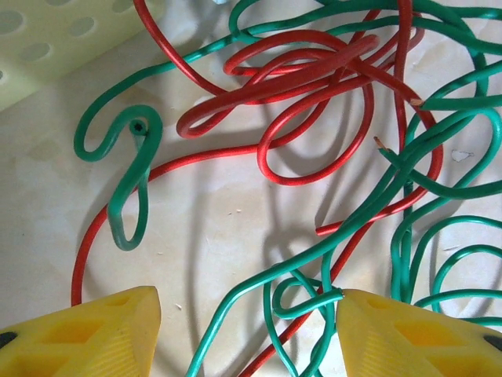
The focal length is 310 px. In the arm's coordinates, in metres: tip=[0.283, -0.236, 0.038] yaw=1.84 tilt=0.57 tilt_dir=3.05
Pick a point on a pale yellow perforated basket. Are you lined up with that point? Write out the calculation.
Pale yellow perforated basket: at (49, 37)
Going straight down, the gripper lands at: (233, 285)
Gap right in the image ≈ -0.057 m
Gap up in the image ≈ 0.076 m
Image right, in the arm's axes = (cos(yaw), sin(yaw)) = (cos(1.84), sin(1.84)) = (-0.266, 0.964)
Image up, in the arm's axes = (-sin(yaw), cos(yaw)) = (-0.964, -0.266)
Move = gap right · image right + gap up · image up = -0.057 · (-0.266, 0.964) + 0.076 · (-0.964, -0.266) = (-0.058, -0.075) m
New position = tip + move = (0.283, -0.236) + (-0.058, -0.075) = (0.225, -0.311) m
Distance to move = √((-0.058)² + (-0.075)²) = 0.095 m
Lined up (within 0.02 m)? 0.095 ≥ 0.02, so no
